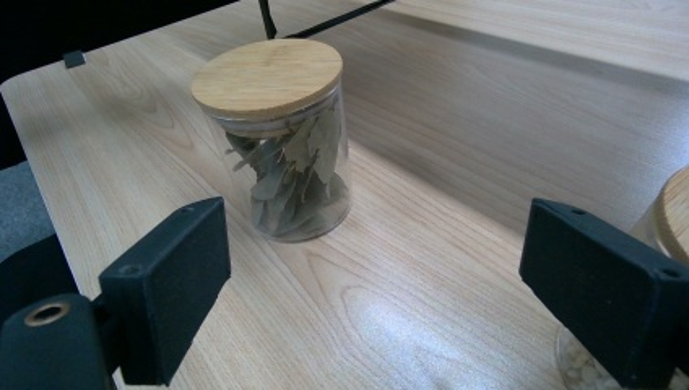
What's the depth to the spot at [38, 251] (centimeters)? 21 centimetres
please estimate depth for the spot at [616, 220]
Use centimeters. 18 centimetres
The spot at [38, 251] and the spot at [650, 312]: distance (centimeters)? 29 centimetres
